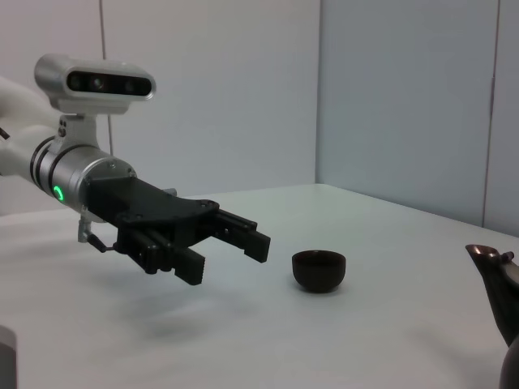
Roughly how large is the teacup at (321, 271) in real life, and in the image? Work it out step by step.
Physical span: about 4.8 cm
Edge pixels: (293, 271), (345, 271)
Span in the image = 345 - 293 = 52 px
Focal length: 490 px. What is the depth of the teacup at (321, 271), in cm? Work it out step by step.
Distance from the camera = focal length * physical span / span in the image = 490 * 4.8 / 52 = 45.2 cm
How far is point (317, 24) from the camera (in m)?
0.918
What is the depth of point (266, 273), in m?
0.503
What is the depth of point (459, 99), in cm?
69.5
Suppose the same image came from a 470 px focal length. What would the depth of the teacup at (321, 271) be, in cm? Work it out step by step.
Distance from the camera = focal length * physical span / span in the image = 470 * 4.8 / 52 = 43.4 cm
